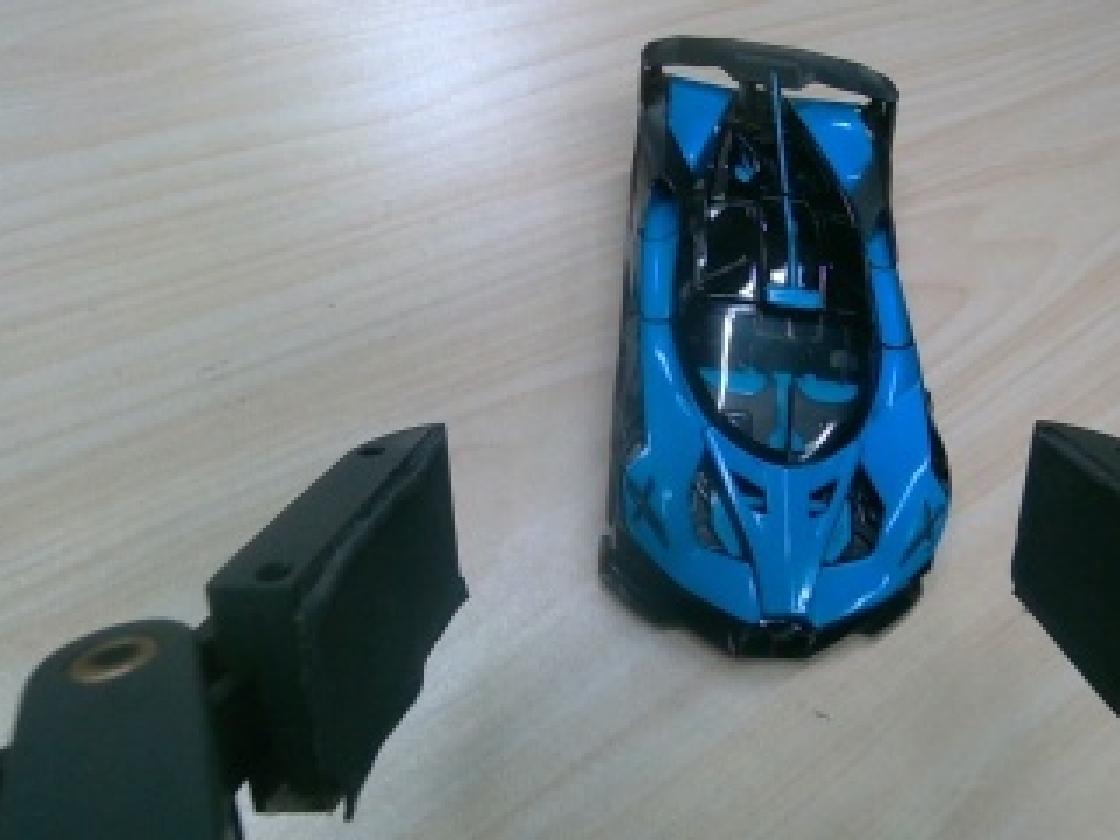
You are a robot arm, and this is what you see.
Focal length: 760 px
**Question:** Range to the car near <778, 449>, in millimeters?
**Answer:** 149 mm

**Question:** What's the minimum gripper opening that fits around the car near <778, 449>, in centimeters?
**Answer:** 6.4 cm

